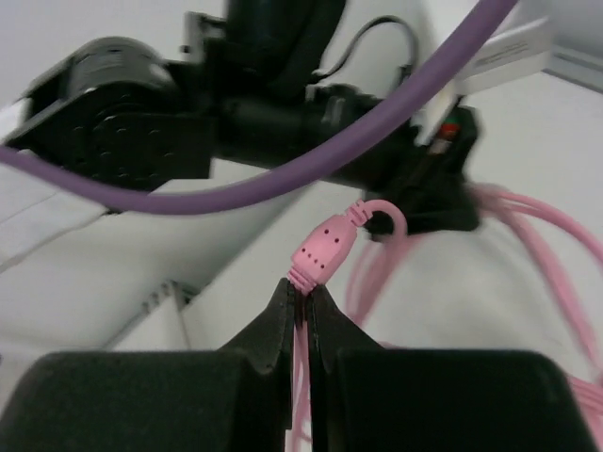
From the lens, point 577,297 is about 37 cm away.
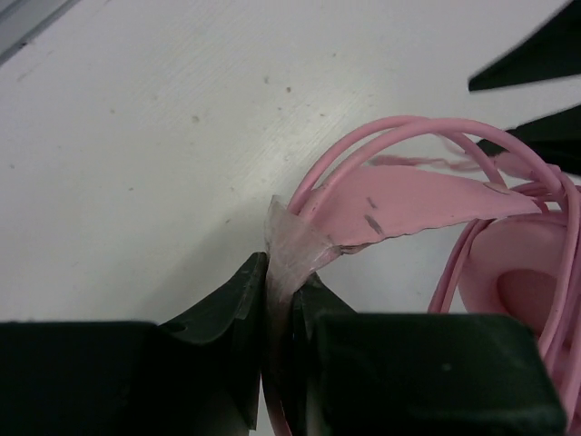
From the lens, point 240,20 is about 39 cm away.
